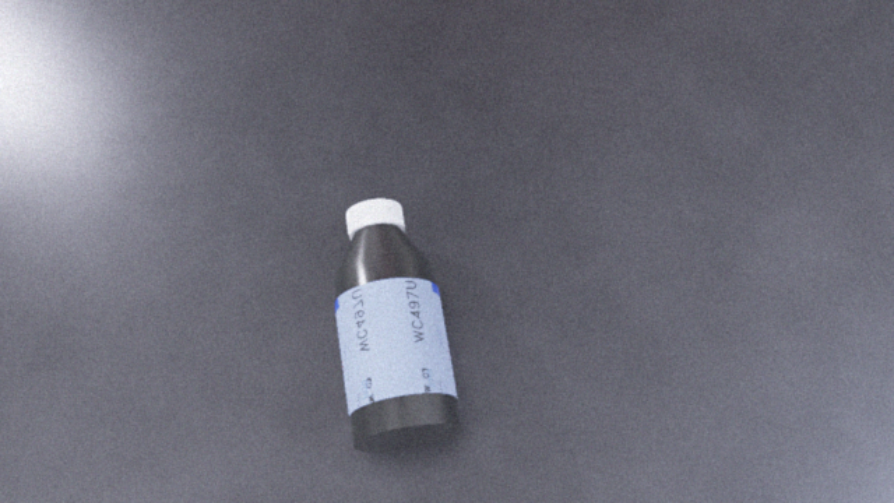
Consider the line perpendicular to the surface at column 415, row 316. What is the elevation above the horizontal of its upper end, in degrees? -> 59 degrees
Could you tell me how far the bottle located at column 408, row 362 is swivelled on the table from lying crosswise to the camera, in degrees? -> 80 degrees
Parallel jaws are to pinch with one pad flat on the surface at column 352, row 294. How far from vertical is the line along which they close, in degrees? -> 35 degrees
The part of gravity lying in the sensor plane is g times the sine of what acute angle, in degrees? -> 22 degrees
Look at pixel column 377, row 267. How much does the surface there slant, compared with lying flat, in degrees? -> 2 degrees
